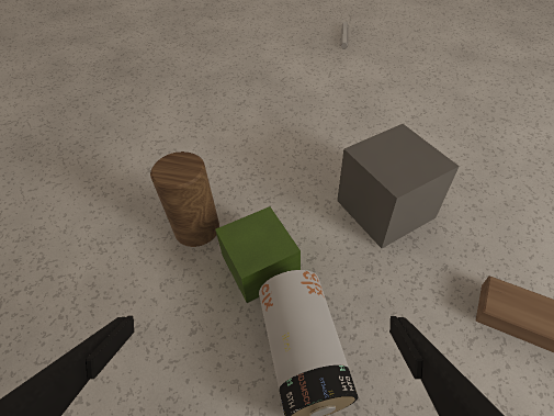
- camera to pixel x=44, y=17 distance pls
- 0.477 m, roughly.
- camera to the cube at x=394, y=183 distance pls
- 0.204 m, roughly.
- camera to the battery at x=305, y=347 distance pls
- 0.163 m, roughly.
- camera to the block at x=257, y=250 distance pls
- 0.203 m, roughly.
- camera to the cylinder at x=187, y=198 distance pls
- 0.205 m, roughly.
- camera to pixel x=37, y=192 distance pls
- 0.277 m, roughly.
